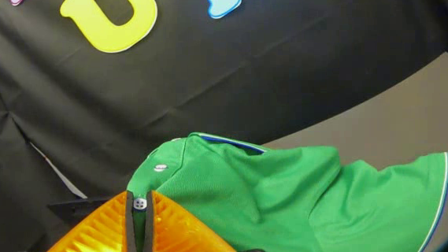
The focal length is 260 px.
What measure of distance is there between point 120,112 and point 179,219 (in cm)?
81.7

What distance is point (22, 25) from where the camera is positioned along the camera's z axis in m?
0.674

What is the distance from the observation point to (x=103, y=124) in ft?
2.835

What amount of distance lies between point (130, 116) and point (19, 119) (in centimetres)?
45.5

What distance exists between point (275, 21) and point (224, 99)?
328 mm

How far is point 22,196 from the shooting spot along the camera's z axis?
71.5 cm

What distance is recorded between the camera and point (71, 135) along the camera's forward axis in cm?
83.7

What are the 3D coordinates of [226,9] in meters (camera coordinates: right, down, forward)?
(0.028, -0.393, 0.703)

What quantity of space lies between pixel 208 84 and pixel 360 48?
0.533 metres

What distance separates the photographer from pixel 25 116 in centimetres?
76.7

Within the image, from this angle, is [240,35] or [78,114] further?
[78,114]

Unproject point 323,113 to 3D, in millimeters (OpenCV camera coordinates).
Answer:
(351, -37, 860)

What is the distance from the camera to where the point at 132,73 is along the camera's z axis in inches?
31.52

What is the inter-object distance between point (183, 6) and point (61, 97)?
1.877 feet

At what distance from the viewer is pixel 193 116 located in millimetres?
874

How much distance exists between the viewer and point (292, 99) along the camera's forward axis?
2.757 feet

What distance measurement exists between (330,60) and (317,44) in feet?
0.247

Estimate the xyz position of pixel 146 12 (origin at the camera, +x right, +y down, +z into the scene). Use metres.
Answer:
(-0.232, -0.412, 0.714)

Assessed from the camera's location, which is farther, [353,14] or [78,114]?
[78,114]

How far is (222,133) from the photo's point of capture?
907 millimetres
